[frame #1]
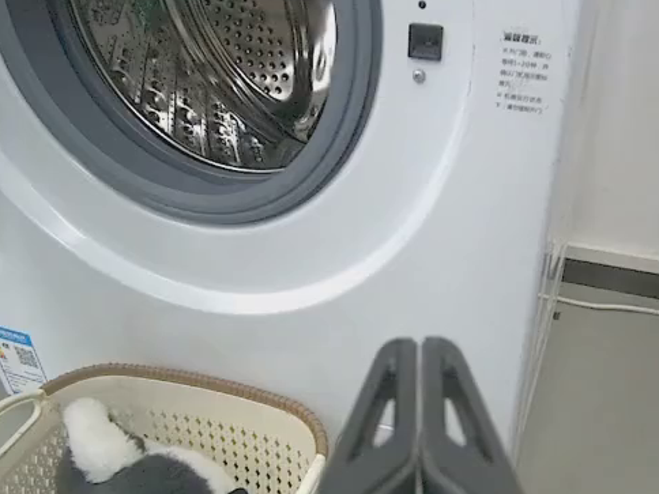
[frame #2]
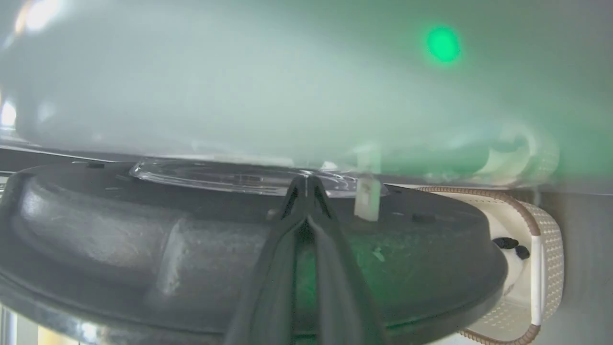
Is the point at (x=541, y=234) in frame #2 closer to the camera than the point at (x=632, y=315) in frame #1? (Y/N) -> Y
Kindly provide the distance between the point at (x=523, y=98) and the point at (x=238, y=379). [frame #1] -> approx. 38.4 cm
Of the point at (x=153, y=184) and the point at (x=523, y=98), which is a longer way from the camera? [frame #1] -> the point at (x=153, y=184)
